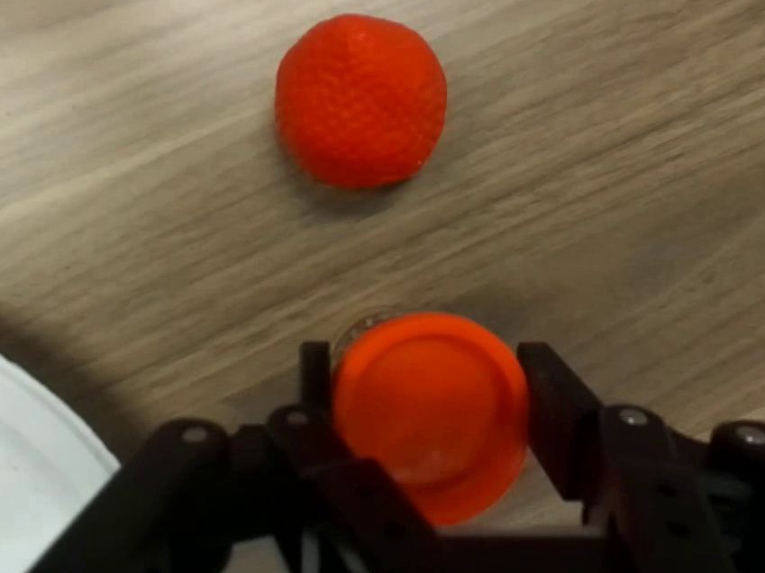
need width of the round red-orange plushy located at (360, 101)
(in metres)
0.043 m
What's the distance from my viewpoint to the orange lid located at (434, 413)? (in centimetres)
15.6 cm
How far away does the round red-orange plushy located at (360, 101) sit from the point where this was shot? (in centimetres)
15.5 cm
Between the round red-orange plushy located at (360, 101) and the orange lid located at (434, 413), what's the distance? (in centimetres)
7.6 cm
